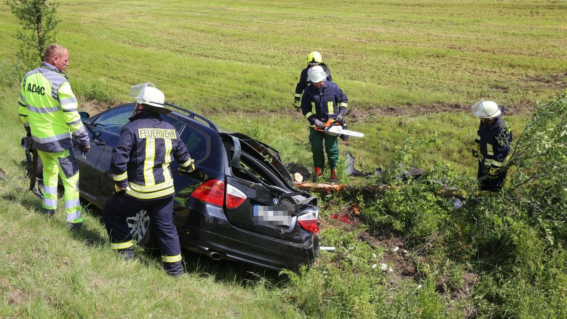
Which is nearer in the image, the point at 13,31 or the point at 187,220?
the point at 187,220

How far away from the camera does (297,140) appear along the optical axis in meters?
9.45

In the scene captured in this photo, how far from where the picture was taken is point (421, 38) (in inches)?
862

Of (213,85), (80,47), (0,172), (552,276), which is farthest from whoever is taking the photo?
(80,47)

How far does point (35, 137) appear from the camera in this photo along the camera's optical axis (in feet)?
14.9

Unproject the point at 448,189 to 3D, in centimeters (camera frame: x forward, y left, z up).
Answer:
(562, -202, -37)

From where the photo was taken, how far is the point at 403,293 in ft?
14.6

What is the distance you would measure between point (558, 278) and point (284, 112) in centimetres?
800

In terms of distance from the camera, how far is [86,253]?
384 cm

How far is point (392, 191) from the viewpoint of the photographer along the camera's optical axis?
5707mm

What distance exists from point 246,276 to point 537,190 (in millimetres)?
3342

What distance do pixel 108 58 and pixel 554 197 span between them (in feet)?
52.9

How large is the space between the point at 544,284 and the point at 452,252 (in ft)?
3.17

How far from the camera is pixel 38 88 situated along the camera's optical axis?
14.6 feet

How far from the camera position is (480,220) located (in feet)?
16.8

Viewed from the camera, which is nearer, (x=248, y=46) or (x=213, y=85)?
(x=213, y=85)

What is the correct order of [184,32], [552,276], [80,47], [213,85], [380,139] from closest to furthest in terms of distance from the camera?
[552,276], [380,139], [213,85], [80,47], [184,32]

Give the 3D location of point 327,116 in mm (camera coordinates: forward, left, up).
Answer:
(7387, -711, 692)

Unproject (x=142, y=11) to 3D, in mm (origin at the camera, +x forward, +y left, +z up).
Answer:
(31812, 9738, 10245)

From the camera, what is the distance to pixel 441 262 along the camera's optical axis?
5.01 metres

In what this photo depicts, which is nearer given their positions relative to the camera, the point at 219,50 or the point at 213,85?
the point at 213,85

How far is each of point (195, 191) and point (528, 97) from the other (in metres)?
10.6

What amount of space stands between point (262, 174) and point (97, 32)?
830 inches
